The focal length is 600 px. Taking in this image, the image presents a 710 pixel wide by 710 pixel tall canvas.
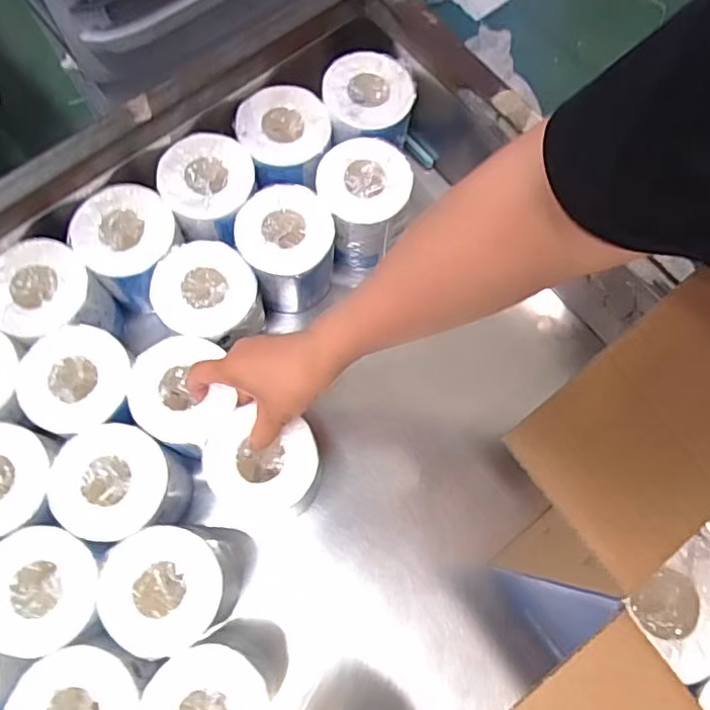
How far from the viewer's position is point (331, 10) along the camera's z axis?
2.025 ft

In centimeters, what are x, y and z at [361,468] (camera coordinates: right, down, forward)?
(0.7, 12.0, 63.4)

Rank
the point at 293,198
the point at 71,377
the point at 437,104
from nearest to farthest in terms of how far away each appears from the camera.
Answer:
the point at 71,377 → the point at 293,198 → the point at 437,104

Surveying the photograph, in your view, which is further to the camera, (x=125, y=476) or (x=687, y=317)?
(x=125, y=476)

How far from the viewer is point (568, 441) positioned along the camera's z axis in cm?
29.0

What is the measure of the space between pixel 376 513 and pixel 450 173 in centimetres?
41.4

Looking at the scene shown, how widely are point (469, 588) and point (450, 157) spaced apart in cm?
48.8

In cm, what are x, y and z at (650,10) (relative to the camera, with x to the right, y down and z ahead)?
(96.2, -112.0, 195.8)

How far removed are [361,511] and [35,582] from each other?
0.295 metres

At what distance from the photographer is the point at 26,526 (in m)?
0.500

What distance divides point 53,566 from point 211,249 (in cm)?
31.0

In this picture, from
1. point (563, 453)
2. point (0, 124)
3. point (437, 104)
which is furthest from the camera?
point (0, 124)

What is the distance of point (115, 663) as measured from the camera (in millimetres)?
473

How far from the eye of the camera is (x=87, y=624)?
1.568 ft

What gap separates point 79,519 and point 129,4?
743 mm

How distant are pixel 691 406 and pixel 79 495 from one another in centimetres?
46.0

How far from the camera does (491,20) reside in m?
2.061

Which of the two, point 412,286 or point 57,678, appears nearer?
point 412,286

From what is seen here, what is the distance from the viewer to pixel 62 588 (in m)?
0.486

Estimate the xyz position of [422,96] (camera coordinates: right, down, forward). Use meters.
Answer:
(0.074, -0.285, 0.664)

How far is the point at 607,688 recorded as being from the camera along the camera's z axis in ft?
0.912

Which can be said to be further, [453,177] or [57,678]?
[453,177]

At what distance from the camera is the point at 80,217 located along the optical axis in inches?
23.03
